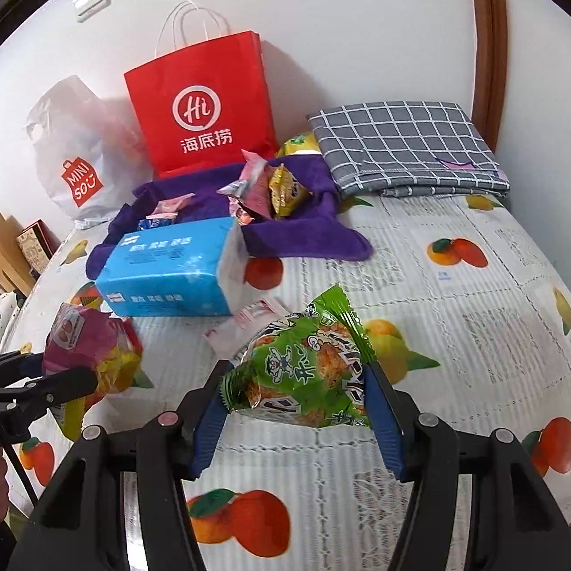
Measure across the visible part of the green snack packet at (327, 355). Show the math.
Physical size ≈ 5.3 cm
Endpoints: (248, 348), (371, 360)
Apparent size = √((371 − 248)² + (360 − 348)²) = 124 px
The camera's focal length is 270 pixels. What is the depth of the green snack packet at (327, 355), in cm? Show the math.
Depth = focal length × physical size ÷ apparent size = 270 × 5.3 ÷ 124 = 11.5 cm
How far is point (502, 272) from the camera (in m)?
0.251
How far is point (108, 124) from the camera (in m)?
0.334
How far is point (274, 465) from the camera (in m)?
0.163
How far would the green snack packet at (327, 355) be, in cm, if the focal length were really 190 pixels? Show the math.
Depth = focal length × physical size ÷ apparent size = 190 × 5.3 ÷ 124 = 8.1 cm
